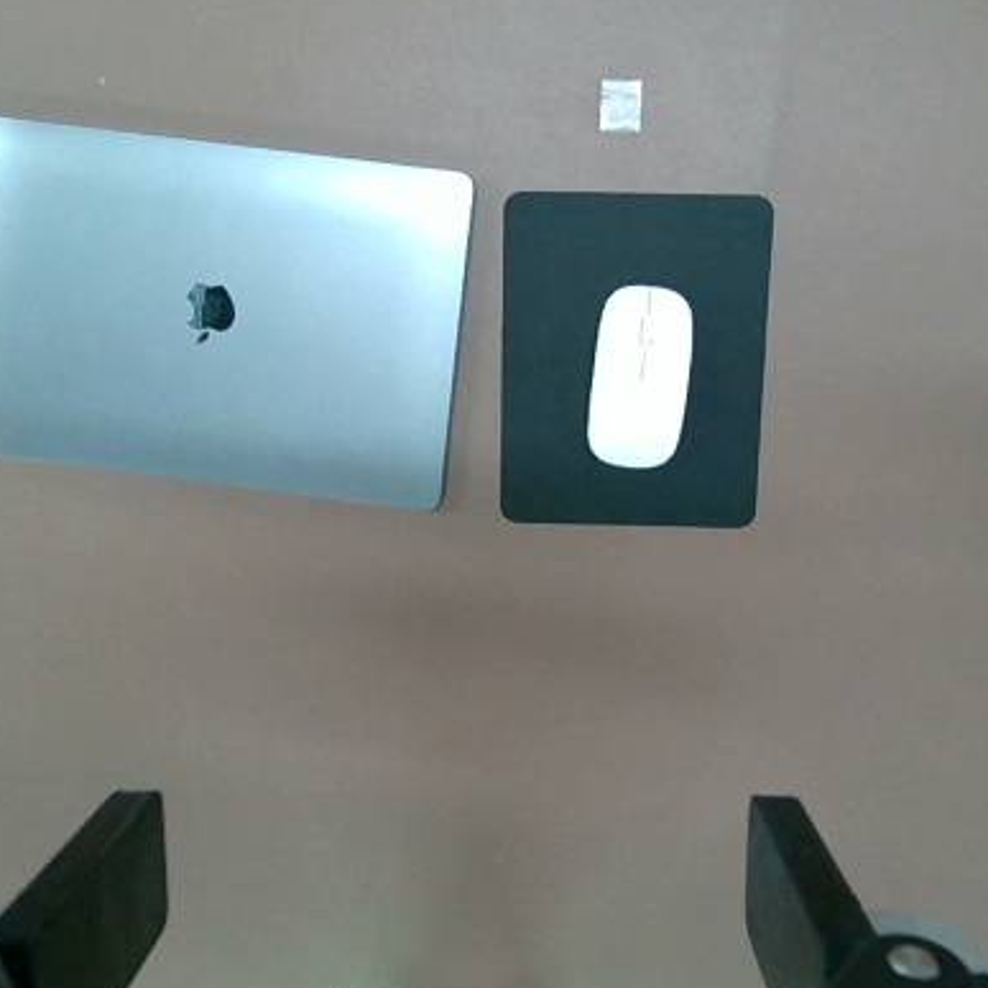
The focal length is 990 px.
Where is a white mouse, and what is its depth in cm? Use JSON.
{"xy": [647, 325], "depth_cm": 61.3}
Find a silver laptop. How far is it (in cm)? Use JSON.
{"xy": [210, 312], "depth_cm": 61.2}
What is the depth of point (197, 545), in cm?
65.3
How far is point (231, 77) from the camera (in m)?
0.593
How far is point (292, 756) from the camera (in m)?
0.681
